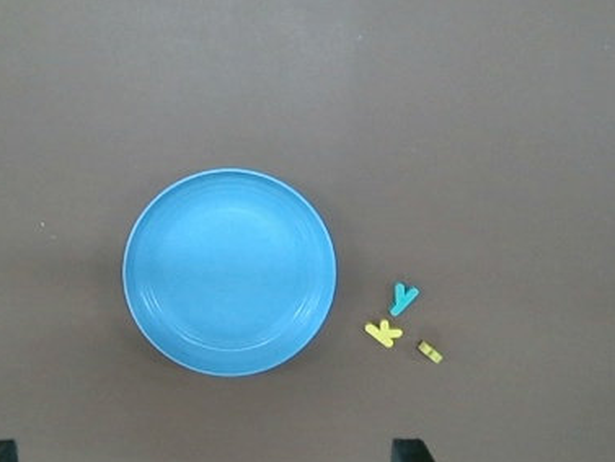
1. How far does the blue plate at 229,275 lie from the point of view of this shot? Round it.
24 in
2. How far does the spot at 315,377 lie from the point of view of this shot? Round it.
25 in
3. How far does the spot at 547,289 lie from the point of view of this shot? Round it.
26 in
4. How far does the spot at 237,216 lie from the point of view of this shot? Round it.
23 in
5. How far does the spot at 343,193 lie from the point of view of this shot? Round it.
24 in
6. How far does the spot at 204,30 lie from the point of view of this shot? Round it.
22 in
